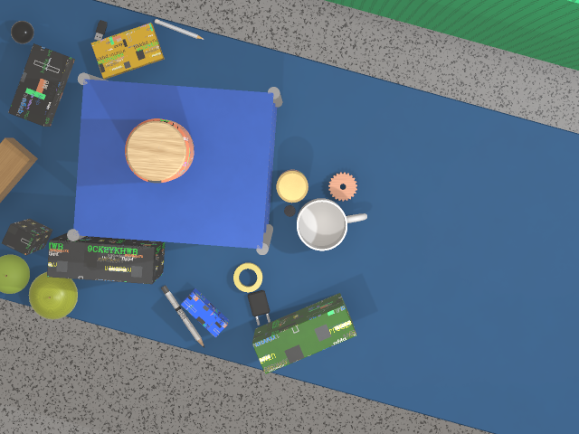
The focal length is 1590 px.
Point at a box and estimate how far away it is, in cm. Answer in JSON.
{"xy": [26, 236], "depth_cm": 259.3}
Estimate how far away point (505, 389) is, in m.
2.796
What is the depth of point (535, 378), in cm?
279.5
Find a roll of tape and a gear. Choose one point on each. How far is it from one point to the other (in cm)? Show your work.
Roll of tape: pixel (242, 286), depth ≈ 276.9 cm
Gear: pixel (346, 190), depth ≈ 275.8 cm
Difference in the image plane ≈ 24.5 cm
Depth difference = 276.9 - 275.8 = 1.1 cm
Total distance = √(difference in the image plane² + depth difference²) = √(24.5² + 1.1²) = 24.5 cm
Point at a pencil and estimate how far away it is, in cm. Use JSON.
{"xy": [182, 315], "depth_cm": 278.1}
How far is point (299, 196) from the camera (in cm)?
264.7
